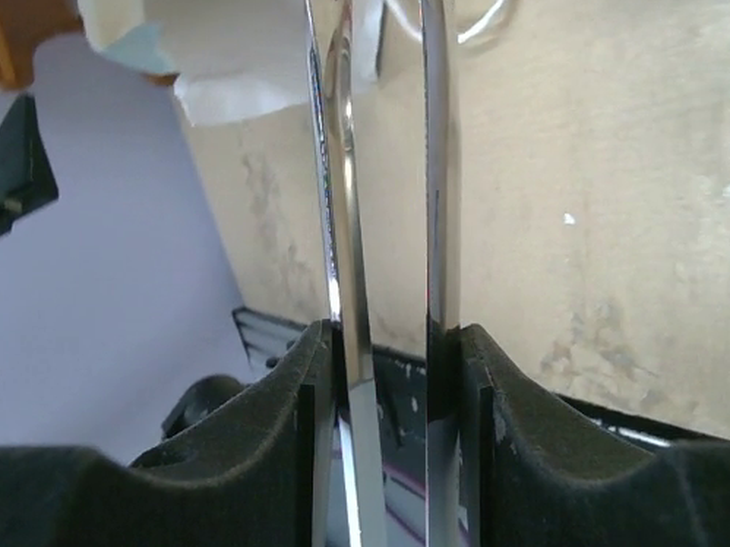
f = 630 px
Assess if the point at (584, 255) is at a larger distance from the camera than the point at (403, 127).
no
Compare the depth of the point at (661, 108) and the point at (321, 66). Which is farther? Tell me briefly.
The point at (661, 108), it's more distant.
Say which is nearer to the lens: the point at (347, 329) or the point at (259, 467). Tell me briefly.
It's the point at (259, 467).
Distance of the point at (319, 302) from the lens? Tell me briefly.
Estimated at 58.2 cm.
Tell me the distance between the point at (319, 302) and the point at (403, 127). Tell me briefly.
Somewhere around 25.0 cm.
